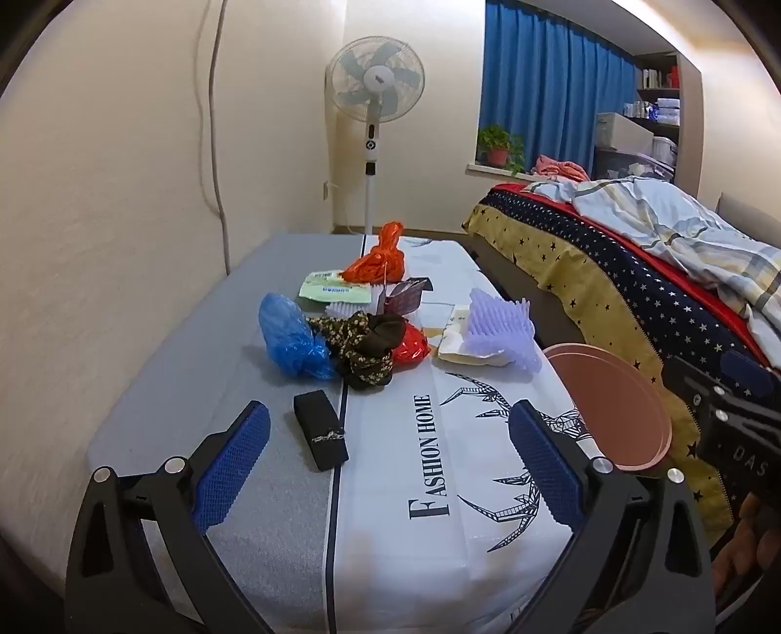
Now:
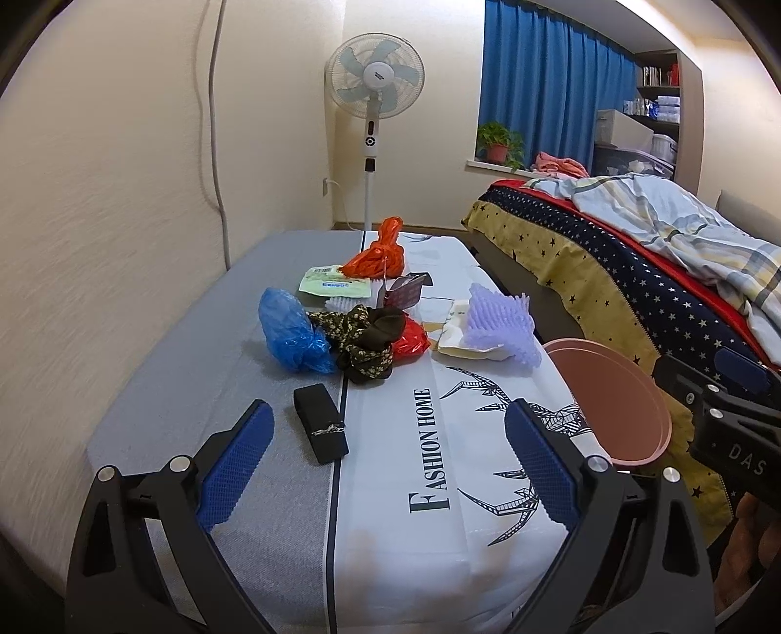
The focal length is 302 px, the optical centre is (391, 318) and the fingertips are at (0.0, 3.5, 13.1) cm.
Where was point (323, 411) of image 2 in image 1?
[323, 418]
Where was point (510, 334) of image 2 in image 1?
[511, 340]
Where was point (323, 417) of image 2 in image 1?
[323, 424]
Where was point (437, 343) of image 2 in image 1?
[437, 349]
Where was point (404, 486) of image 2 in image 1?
[404, 493]
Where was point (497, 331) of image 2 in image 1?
[498, 337]
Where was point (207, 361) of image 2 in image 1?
[207, 366]
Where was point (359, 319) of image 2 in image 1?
[359, 325]
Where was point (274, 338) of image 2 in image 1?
[274, 344]
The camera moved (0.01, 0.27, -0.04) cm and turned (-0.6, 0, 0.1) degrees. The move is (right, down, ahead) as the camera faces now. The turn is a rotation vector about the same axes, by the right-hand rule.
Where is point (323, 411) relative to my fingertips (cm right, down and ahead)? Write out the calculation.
Match in image 1: (323, 418)
Lens distortion: small
Corrected for the turn = (323, 418) rotated by (0.6, 0, -0.1) degrees = (323, 415)
Disparity in y = 415 - 411 = 4 px, too small to triangulate
Depth ≈ 22.3 cm
Right of the camera ≈ -5.3 cm
Down from the camera ≈ 7.3 cm
From the fingertips = (right, down, depth) - fingertips = (-5.3, 7.3, 22.3) - (0.0, 3.5, 13.1) = (-5.3, 3.8, 9.2) cm
If I closed now, would that point be between the fingertips? no
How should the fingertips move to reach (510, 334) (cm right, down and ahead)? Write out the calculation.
Match in image 1: (511, 340)
Lens distortion: small
Corrected for the turn = (511, 340) rotated by (0.6, 0, -0.1) degrees = (511, 337)
Disparity in y = 337 - 334 = 3 px, too small to triangulate
Depth ≈ 32.1 cm
Right of the camera ≈ 13.4 cm
Down from the camera ≈ 1.8 cm
From the fingertips = (right, down, depth) - fingertips = (13.4, 1.8, 32.1) - (0.0, 3.5, 13.1) = (13.4, -1.7, 19.0) cm
If I closed now, would that point be between the fingertips? no
